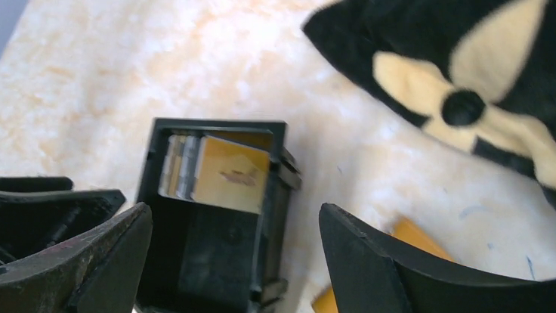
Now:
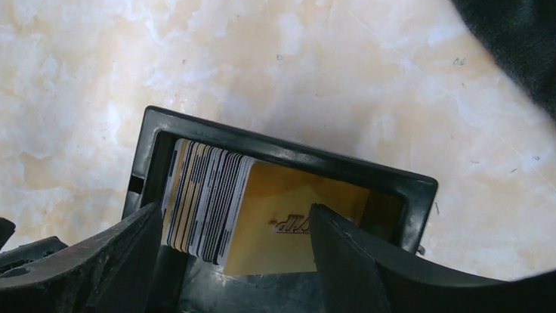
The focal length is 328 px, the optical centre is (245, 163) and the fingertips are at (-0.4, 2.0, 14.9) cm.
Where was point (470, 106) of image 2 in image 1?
[346, 109]
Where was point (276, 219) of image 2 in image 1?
[224, 172]
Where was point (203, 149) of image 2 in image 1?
[183, 138]
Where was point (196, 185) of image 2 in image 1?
[180, 157]
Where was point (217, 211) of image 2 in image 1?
[190, 169]
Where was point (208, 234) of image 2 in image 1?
[187, 183]
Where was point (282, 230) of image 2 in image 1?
[229, 180]
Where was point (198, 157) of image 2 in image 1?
[180, 142]
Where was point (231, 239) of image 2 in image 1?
[198, 183]
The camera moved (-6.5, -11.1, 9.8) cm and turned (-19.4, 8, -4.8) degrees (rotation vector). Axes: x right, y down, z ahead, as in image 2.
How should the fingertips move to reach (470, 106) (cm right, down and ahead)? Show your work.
In image 1: (346, 109)
Lens distortion: small
With the camera's turn undone = (346, 109) rotated by (19.4, -8, 4.8) degrees = (315, -5)
Parallax in x = 315 - 470 = -155 px
Pixels from centre = 315 - 245 = 70 px
Depth = (focal length * move right - pixels from centre * move ahead) / parallax = (328 * (-6.5) - 70 * 9.8) / (-155) = (-2132 - 686) / (-155) = -2818 / (-155) = 18.2 cm
Right of the camera = (x - centre x) * depth / focal length = (470 - 245) * 18.2 / 328 = 12.5 cm
Down from the camera = (y - centre y) * depth / focal length = (106 - 163) * 18.2 / 328 = -3.2 cm
From the fingertips = (right, down, depth) - fingertips = (12.5, -3.2, 18.2) - (-0.4, 2.0, 14.9) = (12.9, -5.2, 3.3) cm
Between the fingers? no
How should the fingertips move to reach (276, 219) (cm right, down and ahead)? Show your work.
In image 1: (224, 172)
Lens distortion: small
With the camera's turn undone = (224, 172) rotated by (19.4, -8, 4.8) degrees = (179, 52)
Parallax in y = 52 - 219 = -167 px
Pixels from centre = 52 - 163 = -111 px
Depth = (focal length * move down - pixels from centre * move ahead) / parallax = (328 * (-11.1) - (-111) * 9.8) / (-167) = (-3640.8 - (-1087.8)) / (-167) = -2553 / (-167) = 15.3 cm
Right of the camera = (x - centre x) * depth / focal length = (276 - 245) * 15.3 / 328 = 1.4 cm
Down from the camera = (y - centre y) * depth / focal length = (219 - 163) * 15.3 / 328 = 2.6 cm
From the fingertips = (right, down, depth) - fingertips = (1.4, 2.6, 15.3) - (-0.4, 2.0, 14.9) = (1.8, 0.6, 0.4) cm
Between the fingers? yes
